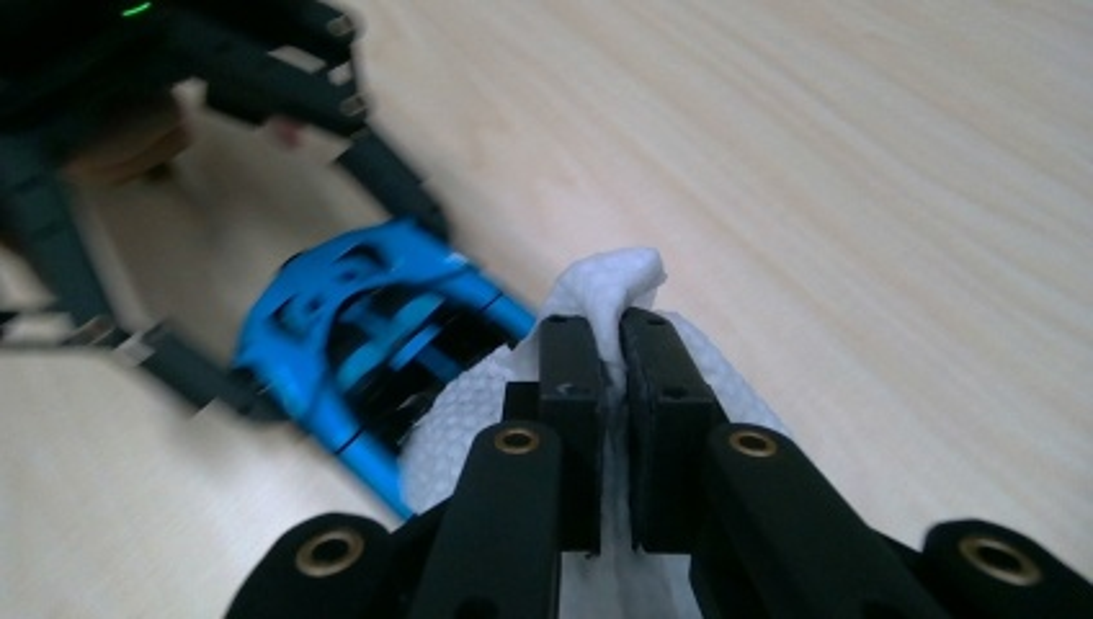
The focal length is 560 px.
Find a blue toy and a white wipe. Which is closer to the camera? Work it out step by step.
Blue toy: pixel (377, 315), depth: about 15.2 cm
White wipe: pixel (625, 584), depth: about 8.5 cm
Depths: 8.5 < 15.2
Closer to the camera: white wipe
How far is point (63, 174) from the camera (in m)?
0.13
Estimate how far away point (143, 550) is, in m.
0.14
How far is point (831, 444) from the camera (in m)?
0.16
